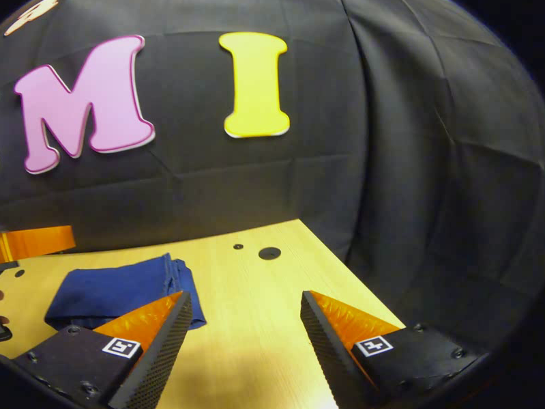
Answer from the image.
what depth is the point at (x=198, y=142) at
Answer:
448 mm.
What's the depth to the point at (x=109, y=287)?
Answer:
352 mm.
quick q: the point at (x=161, y=102) under 900 mm from the cam? (yes/no)
Answer:
Yes.
How far into the scene is the point at (x=211, y=279), counting from the camera?
Answer:
441 mm.
